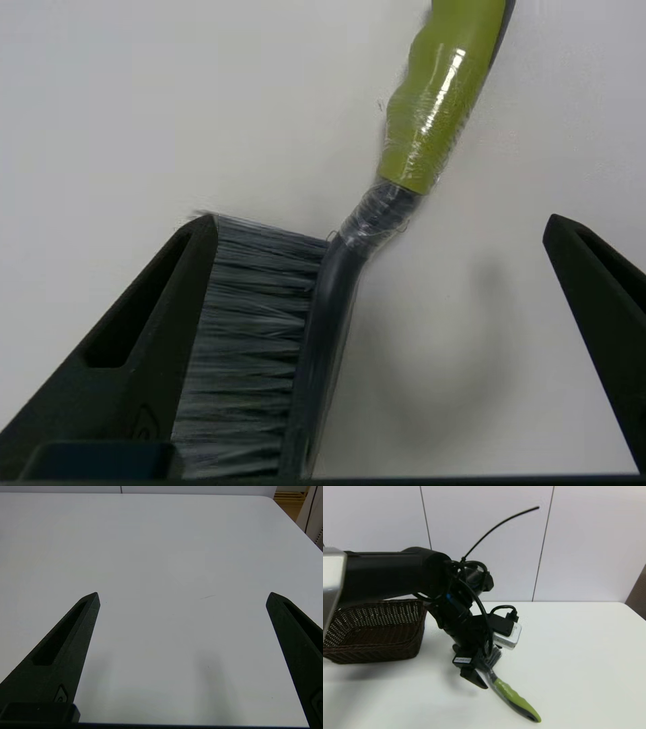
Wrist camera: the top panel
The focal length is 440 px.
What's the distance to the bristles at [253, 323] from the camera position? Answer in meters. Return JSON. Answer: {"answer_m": 0.173}
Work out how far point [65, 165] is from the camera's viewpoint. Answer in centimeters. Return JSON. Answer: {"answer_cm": 22.6}
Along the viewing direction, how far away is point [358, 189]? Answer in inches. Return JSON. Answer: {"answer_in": 7.5}
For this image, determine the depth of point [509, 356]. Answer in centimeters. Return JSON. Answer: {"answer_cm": 19.1}
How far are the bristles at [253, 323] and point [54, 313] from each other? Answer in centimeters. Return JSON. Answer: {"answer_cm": 14.8}
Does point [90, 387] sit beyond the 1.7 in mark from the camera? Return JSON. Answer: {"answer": true}
